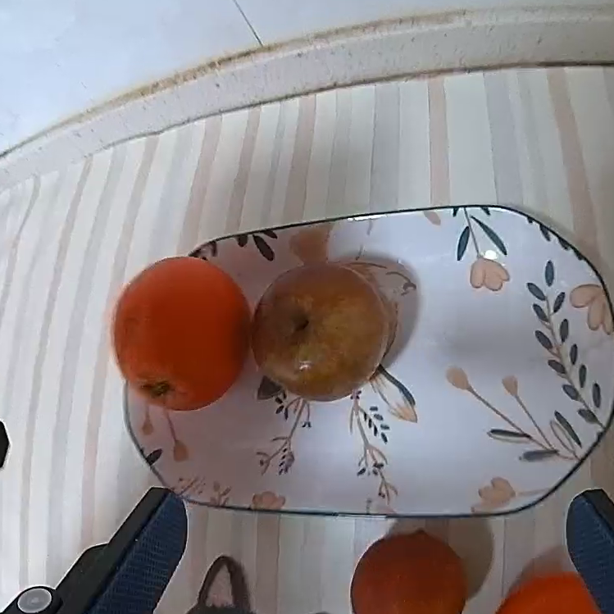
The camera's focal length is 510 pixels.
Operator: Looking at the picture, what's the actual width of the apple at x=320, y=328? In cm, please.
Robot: It's about 6.3 cm across.
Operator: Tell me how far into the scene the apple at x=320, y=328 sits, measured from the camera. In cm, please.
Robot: It's roughly 22.2 cm from the lens.
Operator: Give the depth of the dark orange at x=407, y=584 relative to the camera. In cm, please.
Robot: Approximately 20.0 cm.
